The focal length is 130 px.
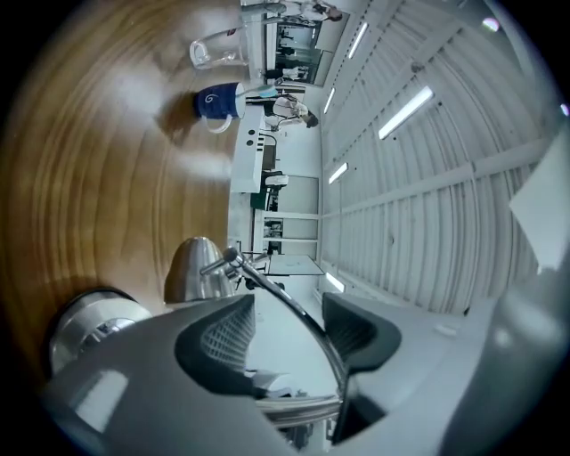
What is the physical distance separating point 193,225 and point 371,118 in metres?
3.771

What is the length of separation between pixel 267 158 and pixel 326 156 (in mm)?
1988

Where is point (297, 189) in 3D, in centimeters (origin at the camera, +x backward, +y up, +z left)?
(-416.7, 127.4, -29.8)

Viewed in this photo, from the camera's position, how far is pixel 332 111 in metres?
3.605

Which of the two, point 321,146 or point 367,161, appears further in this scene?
point 321,146

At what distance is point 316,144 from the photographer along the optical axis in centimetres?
409.4

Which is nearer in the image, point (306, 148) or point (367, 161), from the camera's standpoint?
point (367, 161)

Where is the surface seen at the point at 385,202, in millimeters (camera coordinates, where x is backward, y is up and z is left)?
(-2049, 471, -1723)

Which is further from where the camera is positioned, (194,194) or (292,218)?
(292,218)

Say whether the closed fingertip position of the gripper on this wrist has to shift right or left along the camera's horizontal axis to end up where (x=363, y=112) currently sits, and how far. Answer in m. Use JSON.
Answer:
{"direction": "right", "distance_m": 1.856}

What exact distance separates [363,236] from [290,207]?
2.317 meters

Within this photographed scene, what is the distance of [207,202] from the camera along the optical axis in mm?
323

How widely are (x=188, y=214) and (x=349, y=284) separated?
350.1 cm

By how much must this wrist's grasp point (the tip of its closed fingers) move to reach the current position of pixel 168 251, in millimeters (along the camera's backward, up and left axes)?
(-80, 14, 218)

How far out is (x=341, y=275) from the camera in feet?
10.537

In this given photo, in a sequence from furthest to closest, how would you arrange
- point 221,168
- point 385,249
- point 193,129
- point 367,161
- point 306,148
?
1. point 306,148
2. point 367,161
3. point 385,249
4. point 221,168
5. point 193,129

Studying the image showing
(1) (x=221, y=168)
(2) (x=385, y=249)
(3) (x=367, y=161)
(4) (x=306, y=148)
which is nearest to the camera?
(1) (x=221, y=168)

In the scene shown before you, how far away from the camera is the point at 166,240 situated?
0.184 meters

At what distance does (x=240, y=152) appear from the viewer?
1.738 meters

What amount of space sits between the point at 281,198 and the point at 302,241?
5.032 feet

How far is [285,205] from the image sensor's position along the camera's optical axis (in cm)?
418.6

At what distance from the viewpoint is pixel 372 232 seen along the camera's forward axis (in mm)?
2474

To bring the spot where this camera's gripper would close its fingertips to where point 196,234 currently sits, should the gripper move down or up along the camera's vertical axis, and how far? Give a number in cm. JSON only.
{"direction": "up", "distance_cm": 4.0}

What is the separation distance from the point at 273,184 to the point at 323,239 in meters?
2.249

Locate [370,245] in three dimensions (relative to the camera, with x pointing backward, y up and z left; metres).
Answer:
(-2.534, -0.338, -1.715)

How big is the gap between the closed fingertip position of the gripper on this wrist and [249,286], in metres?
2.770

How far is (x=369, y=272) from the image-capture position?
2.475m
